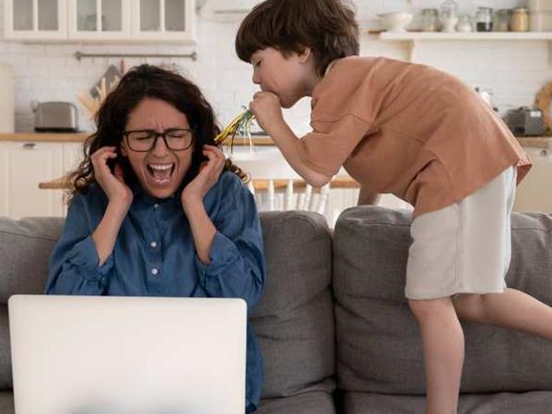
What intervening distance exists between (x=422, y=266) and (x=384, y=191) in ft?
0.88

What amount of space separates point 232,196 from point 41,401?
26.1 inches

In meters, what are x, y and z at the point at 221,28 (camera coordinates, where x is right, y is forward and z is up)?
(-0.38, 6.72, 1.23)

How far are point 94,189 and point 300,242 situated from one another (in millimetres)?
452

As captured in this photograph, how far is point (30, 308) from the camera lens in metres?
1.49

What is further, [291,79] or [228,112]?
[228,112]

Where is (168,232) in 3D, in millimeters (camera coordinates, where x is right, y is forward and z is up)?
(-219, 1988, -53)

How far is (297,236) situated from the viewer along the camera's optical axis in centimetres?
211

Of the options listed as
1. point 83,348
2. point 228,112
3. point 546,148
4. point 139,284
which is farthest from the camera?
point 228,112

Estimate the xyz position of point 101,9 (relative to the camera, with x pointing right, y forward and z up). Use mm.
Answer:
(-1146, 6403, 1292)

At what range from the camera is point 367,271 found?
2.10 meters

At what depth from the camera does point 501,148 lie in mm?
2029

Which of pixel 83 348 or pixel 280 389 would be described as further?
pixel 280 389

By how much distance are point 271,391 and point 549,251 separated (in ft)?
2.21

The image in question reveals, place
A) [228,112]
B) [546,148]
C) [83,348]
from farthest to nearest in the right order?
[228,112] > [546,148] > [83,348]

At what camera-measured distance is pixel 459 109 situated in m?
2.04

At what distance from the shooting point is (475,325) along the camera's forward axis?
211 cm

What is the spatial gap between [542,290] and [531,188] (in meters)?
3.79

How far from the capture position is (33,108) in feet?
21.8

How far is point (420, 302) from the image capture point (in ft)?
6.47

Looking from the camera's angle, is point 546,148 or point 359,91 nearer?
point 359,91

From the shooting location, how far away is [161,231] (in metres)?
2.00

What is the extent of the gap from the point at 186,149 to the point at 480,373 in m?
0.79
